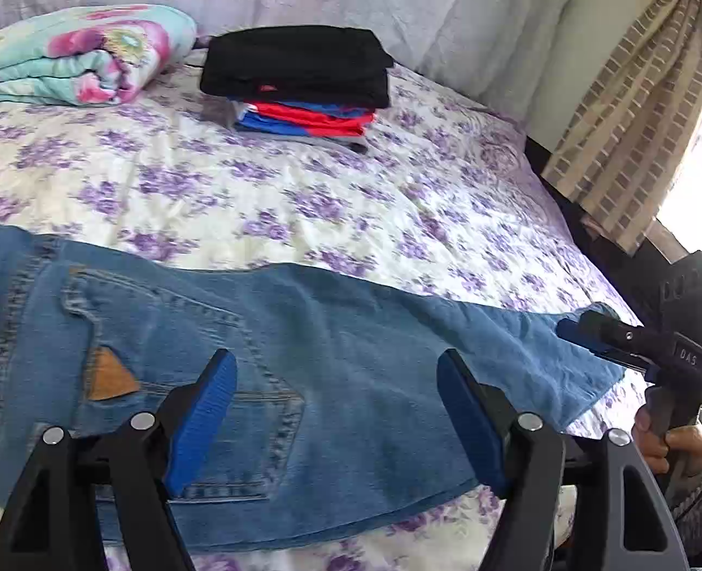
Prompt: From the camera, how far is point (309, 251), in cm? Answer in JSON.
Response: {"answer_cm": 28.7}

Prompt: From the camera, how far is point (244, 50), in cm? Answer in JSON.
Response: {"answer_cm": 36.6}

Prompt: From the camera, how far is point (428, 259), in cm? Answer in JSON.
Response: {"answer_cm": 36.4}

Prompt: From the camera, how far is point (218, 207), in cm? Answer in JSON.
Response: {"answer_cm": 28.1}

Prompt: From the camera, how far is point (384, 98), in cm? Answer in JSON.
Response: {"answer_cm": 44.0}

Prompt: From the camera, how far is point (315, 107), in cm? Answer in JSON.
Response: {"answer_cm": 43.2}

